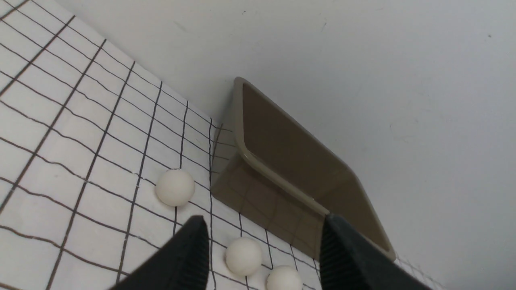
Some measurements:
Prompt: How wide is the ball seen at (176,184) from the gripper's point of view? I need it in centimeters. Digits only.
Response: 3.9

